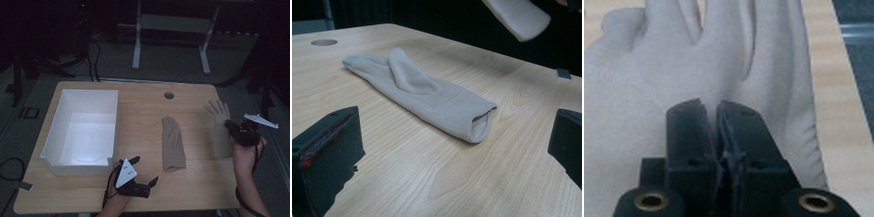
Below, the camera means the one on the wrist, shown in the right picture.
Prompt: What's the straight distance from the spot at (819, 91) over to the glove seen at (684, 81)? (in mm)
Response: 194 millimetres

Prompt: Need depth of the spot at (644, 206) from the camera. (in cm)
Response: 6.8 centimetres

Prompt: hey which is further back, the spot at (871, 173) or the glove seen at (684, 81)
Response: the spot at (871, 173)

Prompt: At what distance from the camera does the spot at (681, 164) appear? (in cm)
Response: 7.8 centimetres

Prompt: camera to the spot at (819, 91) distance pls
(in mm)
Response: 307 millimetres

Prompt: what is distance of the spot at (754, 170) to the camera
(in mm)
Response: 77 millimetres

